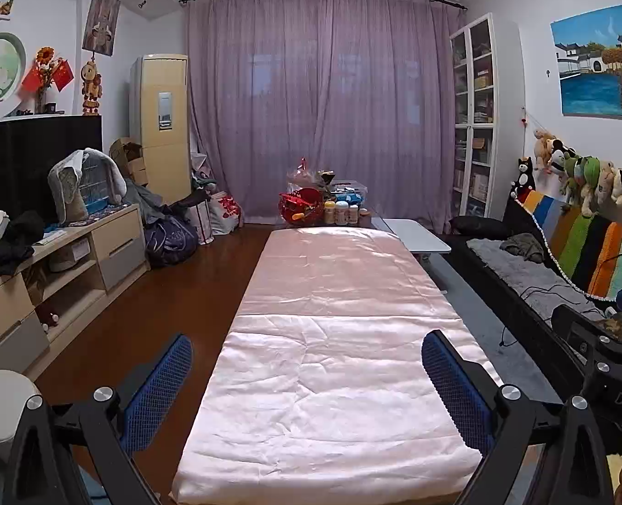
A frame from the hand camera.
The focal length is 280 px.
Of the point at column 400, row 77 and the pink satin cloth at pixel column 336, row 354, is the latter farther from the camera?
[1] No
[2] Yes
1
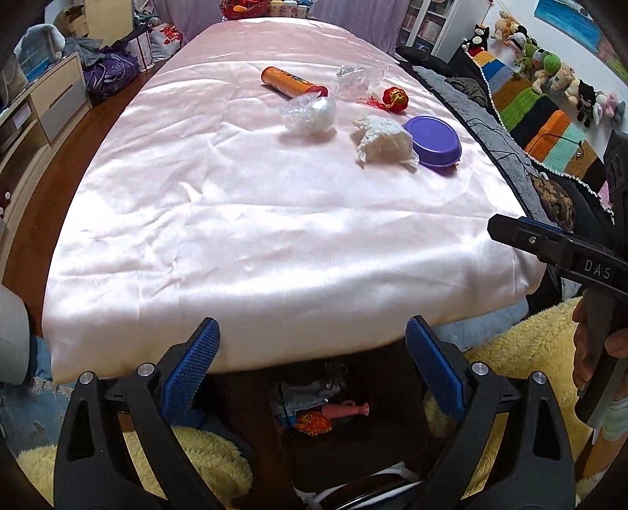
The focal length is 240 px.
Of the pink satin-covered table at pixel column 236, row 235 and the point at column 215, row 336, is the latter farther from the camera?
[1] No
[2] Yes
1
